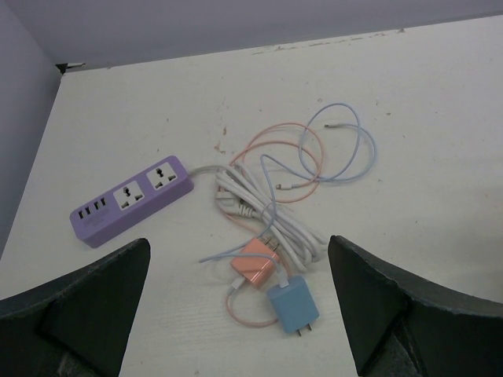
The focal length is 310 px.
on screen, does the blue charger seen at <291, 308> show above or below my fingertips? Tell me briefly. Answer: In the photo, the blue charger seen at <291, 308> is below the fingertips.
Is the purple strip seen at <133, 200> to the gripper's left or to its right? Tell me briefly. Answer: Left, as far as I can tell.
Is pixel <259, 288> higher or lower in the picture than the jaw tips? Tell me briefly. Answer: In the picture, pixel <259, 288> appears lower than the jaw tips.
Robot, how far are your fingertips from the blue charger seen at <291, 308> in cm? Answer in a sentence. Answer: The gap is 19.4 centimetres.
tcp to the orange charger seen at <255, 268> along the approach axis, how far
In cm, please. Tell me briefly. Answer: Still 8.4 centimetres.
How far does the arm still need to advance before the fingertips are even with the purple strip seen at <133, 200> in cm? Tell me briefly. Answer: Close to 17.5 centimetres.
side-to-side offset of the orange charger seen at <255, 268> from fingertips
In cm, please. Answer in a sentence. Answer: I'd say 0.8 centimetres right.
